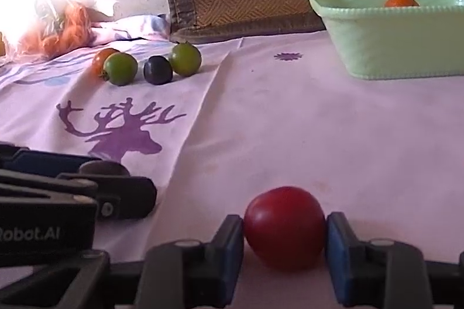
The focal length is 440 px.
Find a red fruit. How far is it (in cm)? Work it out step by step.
Location: (283, 223)
Edge pixels: (284, 187), (284, 271)
Span in pixels = 271 - 187 = 84 px
Real span ~ 2.8 cm
Depth = focal length * real span / span in pixels = 440 * 2.8 / 84 = 14.7 cm
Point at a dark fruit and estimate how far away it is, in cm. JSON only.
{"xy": [156, 70], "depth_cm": 34.3}
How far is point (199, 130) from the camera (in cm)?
25.9
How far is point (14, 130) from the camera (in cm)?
29.0
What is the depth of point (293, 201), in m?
0.139
